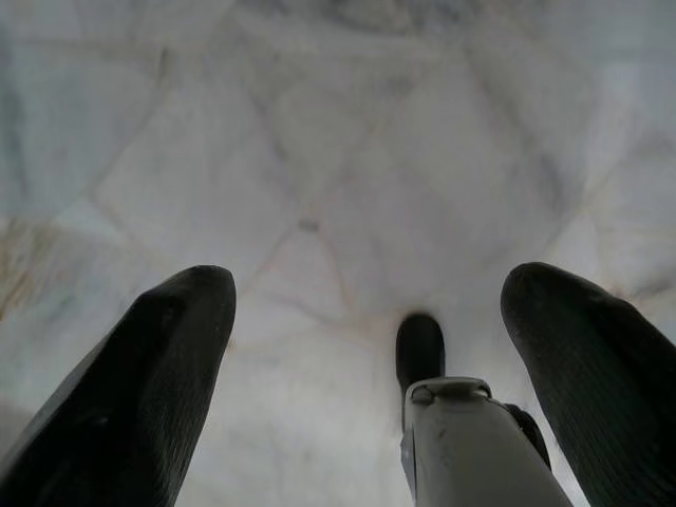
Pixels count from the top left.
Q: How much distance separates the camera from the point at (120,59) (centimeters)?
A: around 79.0 centimeters
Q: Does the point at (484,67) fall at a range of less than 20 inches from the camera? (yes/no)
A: no
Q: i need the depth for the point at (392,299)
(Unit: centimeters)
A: around 64.6 centimeters
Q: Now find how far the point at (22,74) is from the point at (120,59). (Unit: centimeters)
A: around 22.3 centimeters
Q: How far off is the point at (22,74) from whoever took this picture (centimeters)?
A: around 84.0 centimeters
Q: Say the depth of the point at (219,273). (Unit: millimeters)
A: around 97 millimeters
